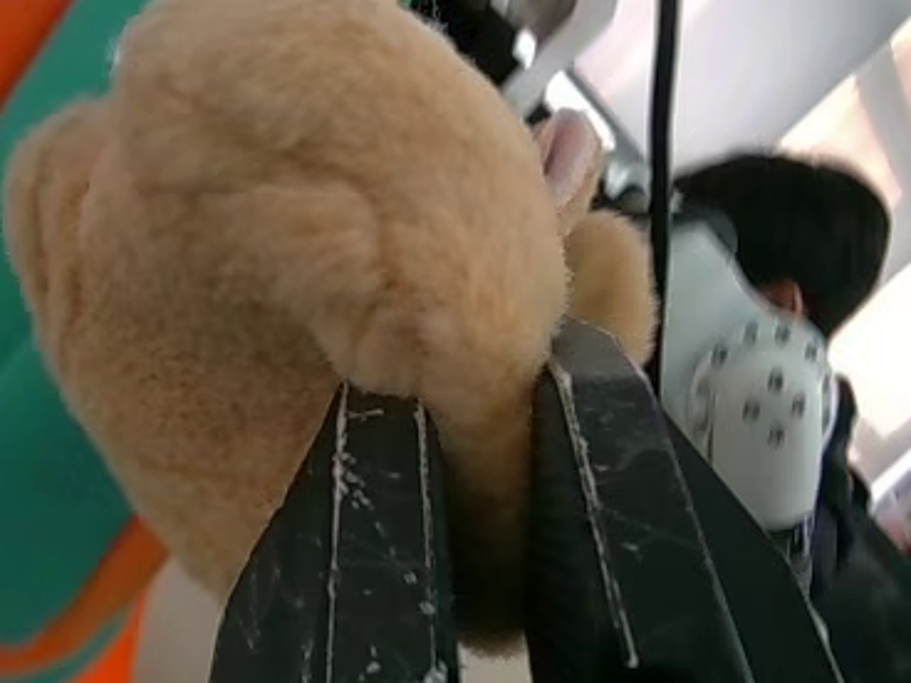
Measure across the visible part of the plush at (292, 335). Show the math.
Real span ≈ 5.9 cm
Edge pixels: (186, 566), (433, 31)
Span in pixels = sqrt((433 - 186)^2 + (566 - 31)^2) = 589 px
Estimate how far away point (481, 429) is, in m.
0.076
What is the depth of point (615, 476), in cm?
6.7
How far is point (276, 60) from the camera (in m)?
0.081
